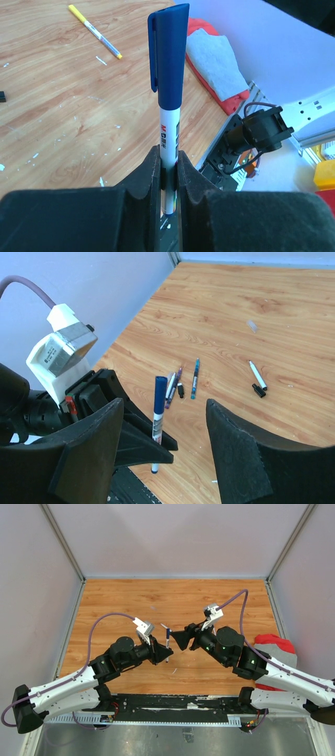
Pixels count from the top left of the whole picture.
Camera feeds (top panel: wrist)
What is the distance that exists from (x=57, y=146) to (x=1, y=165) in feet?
0.230

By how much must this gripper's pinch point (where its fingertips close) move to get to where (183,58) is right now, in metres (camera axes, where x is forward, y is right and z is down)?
(-0.070, 0.006, -0.045)

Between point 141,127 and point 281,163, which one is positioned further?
point 281,163

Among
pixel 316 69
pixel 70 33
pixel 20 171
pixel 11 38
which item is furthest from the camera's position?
pixel 316 69

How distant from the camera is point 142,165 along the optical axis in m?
0.108

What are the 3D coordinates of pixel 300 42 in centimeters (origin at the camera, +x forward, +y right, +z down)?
(58.0, 37.2, -24.5)

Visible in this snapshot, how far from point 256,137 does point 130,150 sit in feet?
0.833

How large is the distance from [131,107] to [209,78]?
9.55 inches

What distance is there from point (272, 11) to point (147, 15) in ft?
1.161

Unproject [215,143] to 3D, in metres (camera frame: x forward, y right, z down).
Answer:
(0.497, 0.110, 0.038)

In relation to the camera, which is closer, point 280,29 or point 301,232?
point 301,232

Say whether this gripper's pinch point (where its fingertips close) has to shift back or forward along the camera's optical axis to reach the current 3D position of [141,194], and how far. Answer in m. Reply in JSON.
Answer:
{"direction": "back", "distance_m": 0.078}

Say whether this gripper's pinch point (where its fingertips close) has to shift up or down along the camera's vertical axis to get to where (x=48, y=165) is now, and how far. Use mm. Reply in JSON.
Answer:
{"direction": "down", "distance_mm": 36}

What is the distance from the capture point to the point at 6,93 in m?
0.299

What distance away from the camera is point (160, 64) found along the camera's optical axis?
78 millimetres

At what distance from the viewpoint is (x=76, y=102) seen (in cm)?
35.2

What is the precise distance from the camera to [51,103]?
1.078ft

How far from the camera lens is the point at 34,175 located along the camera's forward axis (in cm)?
28.0

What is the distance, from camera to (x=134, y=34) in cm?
49.3

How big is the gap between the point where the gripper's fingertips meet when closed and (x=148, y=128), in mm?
268

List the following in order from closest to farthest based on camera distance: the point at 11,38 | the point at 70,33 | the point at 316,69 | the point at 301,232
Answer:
the point at 301,232, the point at 11,38, the point at 70,33, the point at 316,69

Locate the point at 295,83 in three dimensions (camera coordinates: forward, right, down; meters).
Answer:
(0.656, 0.403, -0.143)

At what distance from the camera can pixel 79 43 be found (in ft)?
1.311

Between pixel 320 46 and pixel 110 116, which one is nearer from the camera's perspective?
pixel 110 116

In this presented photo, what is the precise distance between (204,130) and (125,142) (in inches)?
8.11

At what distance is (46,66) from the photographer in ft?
1.136

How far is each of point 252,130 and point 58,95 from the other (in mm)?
372
